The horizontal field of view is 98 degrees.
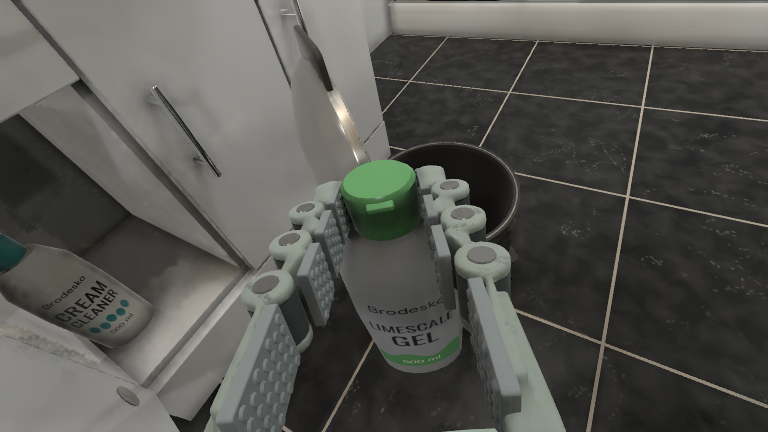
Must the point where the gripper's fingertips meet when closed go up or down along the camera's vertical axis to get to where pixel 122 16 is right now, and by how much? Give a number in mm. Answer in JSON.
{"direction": "up", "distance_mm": 188}

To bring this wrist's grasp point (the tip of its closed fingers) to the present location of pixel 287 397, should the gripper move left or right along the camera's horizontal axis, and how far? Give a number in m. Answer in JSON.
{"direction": "left", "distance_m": 0.024}

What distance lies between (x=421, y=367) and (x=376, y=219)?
7.14 inches

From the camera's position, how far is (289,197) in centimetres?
58.5

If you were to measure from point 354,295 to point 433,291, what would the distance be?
4.7 cm

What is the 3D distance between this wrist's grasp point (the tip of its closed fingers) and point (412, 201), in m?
0.015

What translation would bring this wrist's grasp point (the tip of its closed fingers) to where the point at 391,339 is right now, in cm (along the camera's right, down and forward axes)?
(0.6, 8.7, 8.6)

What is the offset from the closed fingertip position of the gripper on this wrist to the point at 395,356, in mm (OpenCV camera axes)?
(10, 112, 116)

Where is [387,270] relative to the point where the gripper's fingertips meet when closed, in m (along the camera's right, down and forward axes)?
(0.003, 0.029, 0.026)

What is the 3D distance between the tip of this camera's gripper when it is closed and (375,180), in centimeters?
1.5

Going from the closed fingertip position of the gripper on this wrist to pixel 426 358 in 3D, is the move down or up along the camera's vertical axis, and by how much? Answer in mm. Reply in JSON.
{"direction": "down", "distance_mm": 113}

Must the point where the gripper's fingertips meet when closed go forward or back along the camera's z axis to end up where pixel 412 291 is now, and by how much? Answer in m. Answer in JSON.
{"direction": "forward", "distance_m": 0.037}

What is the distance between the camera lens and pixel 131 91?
34.2cm

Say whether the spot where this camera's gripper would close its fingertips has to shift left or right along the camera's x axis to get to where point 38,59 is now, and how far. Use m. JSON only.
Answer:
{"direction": "left", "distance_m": 0.285}

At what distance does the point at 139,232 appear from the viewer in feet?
2.180

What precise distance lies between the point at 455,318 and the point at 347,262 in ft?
0.317

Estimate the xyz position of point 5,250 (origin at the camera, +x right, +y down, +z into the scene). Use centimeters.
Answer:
(-40.9, 3.7, 36.5)

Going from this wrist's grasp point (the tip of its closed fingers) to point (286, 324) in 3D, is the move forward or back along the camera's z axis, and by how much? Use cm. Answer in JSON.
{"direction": "back", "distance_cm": 5.5}

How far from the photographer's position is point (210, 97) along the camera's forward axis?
41.5cm

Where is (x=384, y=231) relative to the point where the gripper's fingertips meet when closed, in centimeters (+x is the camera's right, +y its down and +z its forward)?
(0.1, 0.8, 0.9)
